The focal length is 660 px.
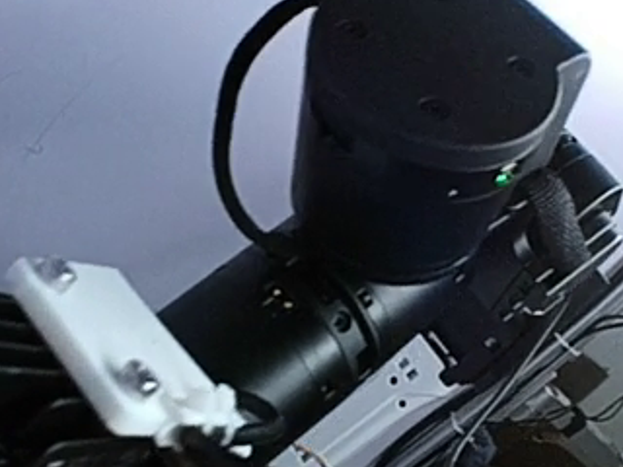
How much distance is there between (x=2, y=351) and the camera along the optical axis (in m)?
0.09

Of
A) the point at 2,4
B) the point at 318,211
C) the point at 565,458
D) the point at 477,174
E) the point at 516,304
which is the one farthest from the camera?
the point at 565,458

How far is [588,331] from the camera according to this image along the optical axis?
683 mm

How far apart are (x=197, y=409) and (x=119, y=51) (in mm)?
520

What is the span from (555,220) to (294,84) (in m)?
0.41

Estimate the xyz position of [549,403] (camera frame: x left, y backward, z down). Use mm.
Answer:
(-288, -734, 198)

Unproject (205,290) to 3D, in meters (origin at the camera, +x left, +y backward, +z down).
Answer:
(0.031, -0.188, 0.017)

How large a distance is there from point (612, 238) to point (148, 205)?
492 millimetres

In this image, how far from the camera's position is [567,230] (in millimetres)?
205

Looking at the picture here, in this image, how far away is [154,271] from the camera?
26.30 inches

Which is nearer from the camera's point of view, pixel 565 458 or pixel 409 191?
pixel 409 191

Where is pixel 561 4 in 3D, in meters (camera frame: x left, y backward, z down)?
(-0.231, -0.553, -0.210)

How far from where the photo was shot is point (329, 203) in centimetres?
15.8

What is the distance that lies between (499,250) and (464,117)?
0.09 meters

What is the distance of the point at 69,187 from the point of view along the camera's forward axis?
623 mm

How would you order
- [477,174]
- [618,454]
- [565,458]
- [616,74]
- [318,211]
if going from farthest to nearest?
[565,458], [618,454], [616,74], [318,211], [477,174]

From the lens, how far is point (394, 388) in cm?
46.9

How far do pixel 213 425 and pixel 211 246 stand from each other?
549 mm

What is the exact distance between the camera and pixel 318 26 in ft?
0.46

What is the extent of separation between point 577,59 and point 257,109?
46.7cm

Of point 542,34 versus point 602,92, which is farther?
point 602,92

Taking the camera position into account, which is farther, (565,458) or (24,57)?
(565,458)

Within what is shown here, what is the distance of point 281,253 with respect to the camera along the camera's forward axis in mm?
190
